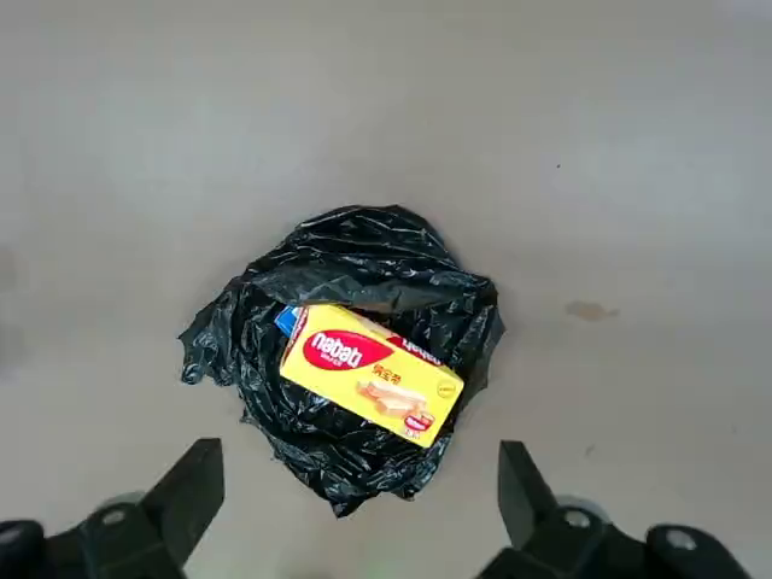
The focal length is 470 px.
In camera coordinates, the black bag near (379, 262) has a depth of 0.567 m.
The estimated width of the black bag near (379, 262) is 0.329 m.
